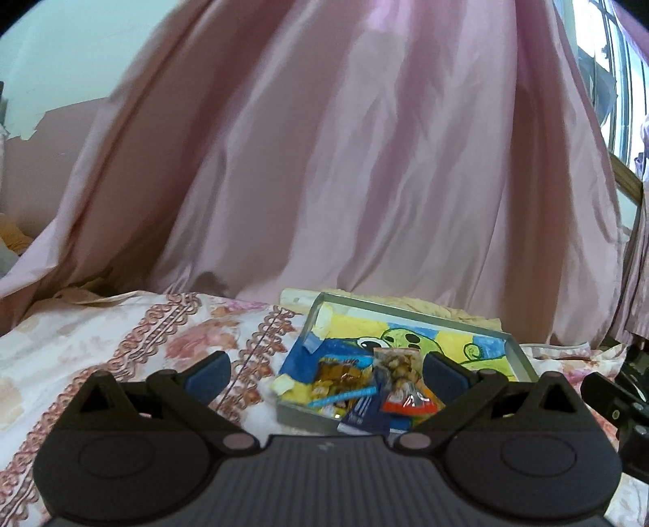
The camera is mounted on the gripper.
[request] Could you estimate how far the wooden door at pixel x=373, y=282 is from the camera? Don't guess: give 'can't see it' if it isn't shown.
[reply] can't see it
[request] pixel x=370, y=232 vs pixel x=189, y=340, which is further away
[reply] Pixel x=370, y=232.
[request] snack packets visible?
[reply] Yep.
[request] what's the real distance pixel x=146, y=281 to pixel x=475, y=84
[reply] Approx. 75.0 centimetres.
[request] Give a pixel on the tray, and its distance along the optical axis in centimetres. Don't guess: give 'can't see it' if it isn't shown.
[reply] x=406, y=314, 48.7 centimetres
